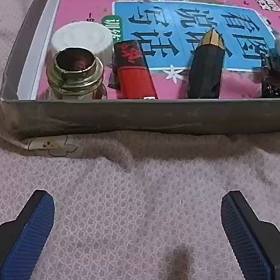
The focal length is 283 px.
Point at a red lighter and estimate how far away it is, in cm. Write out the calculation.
Location: (134, 77)
Endpoints: (115, 72), (148, 68)
Size in pixels = sqrt((148 - 115)^2 + (72 - 68)^2) = 33 px
Actual size ≈ 2.4 cm
Depth = focal length * actual size / size in pixels = 283 * 2.4 / 33 = 20.6 cm
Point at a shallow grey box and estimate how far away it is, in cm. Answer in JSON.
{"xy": [182, 118], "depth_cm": 17.3}
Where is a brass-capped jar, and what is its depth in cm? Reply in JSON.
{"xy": [77, 75], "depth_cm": 16.3}
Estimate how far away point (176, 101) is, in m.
0.16
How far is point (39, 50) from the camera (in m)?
0.22
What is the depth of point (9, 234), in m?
0.08
